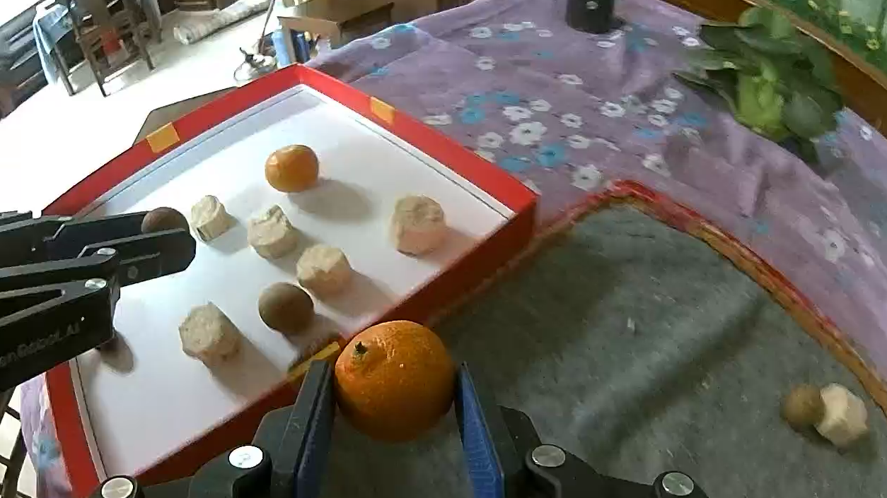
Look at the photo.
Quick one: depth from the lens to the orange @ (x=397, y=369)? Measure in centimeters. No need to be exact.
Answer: About 11 cm from the camera.
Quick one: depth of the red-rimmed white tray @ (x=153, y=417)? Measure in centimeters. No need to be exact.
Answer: About 18 cm from the camera.
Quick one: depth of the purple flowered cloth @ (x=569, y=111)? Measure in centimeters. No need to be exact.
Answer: About 31 cm from the camera.
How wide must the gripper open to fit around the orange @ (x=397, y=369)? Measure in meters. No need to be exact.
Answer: Around 0.03 m, I'd say.
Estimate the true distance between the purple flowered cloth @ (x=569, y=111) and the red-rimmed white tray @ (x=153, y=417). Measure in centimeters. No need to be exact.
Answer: About 35 cm, straight-line.
